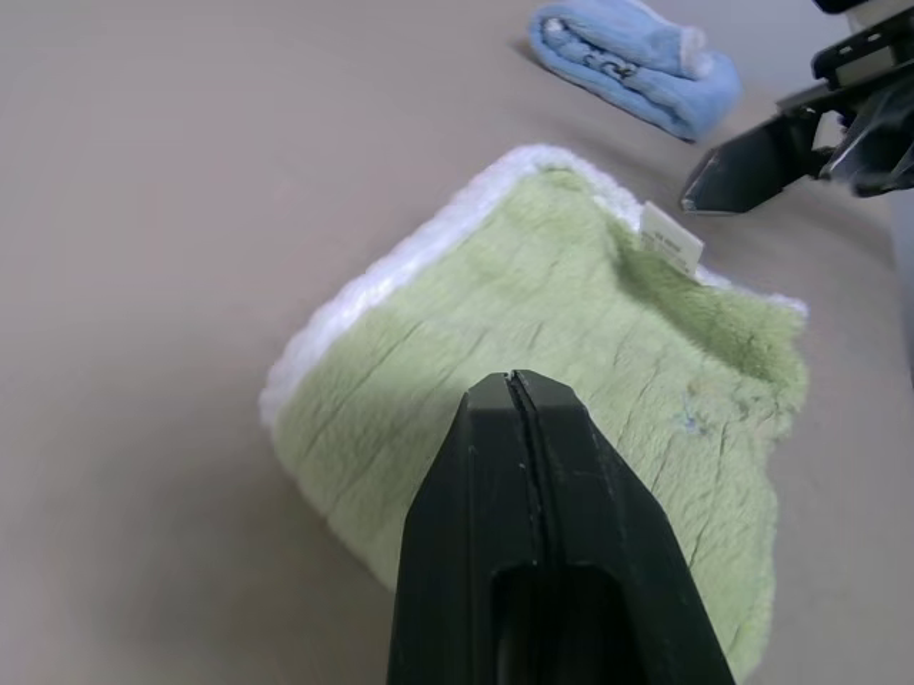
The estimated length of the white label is 0.021 metres.
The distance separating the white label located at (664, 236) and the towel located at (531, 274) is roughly 0.047 metres.
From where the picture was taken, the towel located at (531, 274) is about 0.151 metres away.
